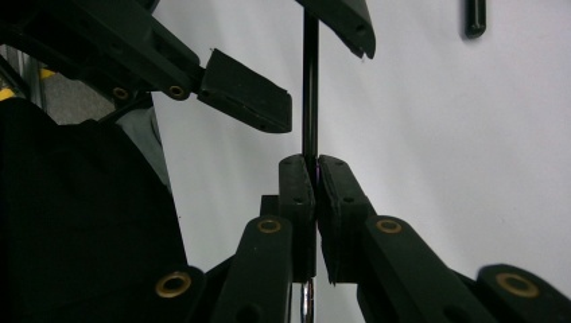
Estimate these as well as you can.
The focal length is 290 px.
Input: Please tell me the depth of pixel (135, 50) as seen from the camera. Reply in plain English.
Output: I'd estimate 4.0in.
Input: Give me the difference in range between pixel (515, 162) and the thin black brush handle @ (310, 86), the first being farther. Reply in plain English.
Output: Around 3.3in deeper.
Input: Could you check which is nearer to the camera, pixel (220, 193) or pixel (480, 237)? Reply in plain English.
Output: It looks like pixel (480, 237) is nearer.
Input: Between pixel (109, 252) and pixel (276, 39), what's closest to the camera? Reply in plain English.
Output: Pixel (276, 39) is nearer the lens.
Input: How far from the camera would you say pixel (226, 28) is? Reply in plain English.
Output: It's about 9.1in away.
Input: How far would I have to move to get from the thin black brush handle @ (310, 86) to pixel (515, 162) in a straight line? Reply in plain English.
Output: Around 6.1in.
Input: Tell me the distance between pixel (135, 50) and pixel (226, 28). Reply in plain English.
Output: My estimate is 5.7in.
